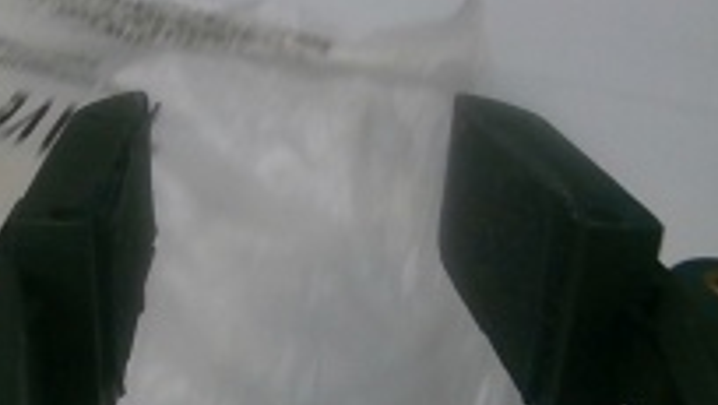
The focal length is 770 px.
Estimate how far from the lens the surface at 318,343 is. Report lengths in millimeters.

177 millimeters

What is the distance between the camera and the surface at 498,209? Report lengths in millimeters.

93 millimeters

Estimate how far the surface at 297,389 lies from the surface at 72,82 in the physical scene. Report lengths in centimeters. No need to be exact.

12 centimeters

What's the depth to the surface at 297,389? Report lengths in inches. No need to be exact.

7 inches

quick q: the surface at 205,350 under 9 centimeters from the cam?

no

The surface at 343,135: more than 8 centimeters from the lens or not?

yes

